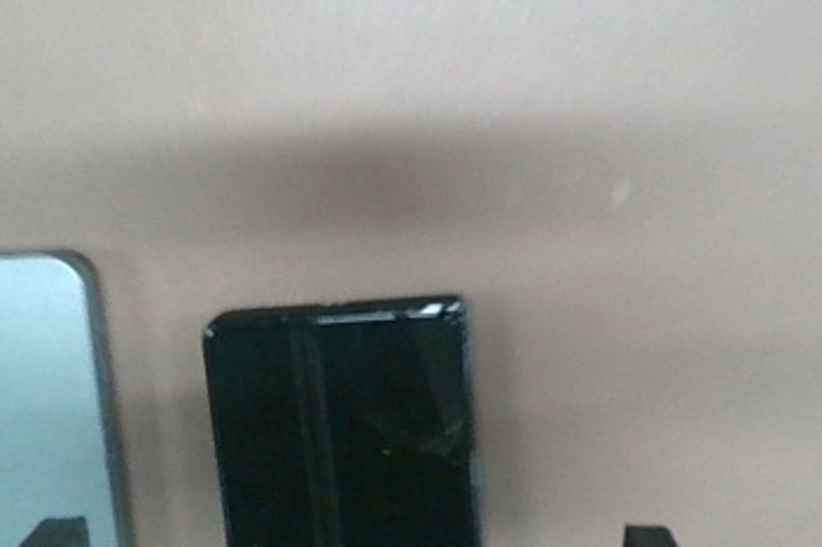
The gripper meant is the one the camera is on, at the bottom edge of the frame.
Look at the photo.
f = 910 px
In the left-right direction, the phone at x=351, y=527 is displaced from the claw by 0.9 centimetres to the left.
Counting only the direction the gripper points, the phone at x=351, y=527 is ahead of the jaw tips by 8.6 centimetres.
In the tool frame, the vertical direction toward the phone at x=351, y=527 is down.
